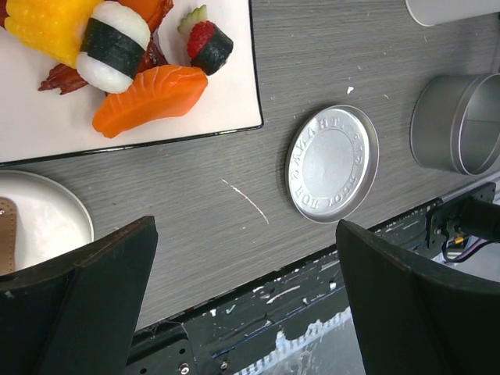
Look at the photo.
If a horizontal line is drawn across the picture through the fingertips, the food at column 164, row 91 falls above it.
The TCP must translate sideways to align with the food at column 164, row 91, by 55 mm to the left.
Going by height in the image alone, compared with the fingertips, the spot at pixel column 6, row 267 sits lower.
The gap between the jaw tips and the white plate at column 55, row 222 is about 152 mm.
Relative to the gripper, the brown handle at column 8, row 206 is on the left.
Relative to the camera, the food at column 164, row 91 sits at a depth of 203 mm.
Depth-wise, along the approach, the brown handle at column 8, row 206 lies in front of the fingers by 34 mm.
